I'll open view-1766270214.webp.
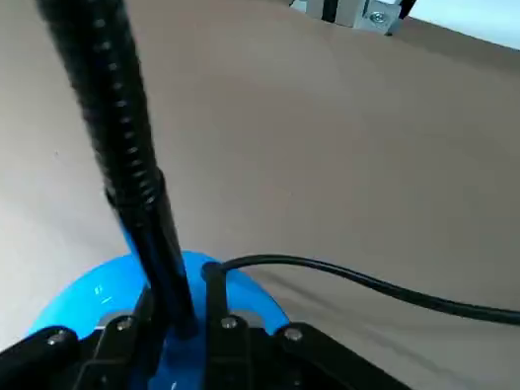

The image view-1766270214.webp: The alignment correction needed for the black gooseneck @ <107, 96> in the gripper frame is 0.007 meters left and 0.075 meters up.
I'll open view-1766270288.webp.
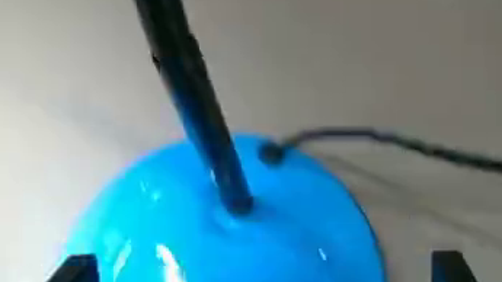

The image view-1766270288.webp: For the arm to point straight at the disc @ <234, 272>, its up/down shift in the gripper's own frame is 0.036 meters down.
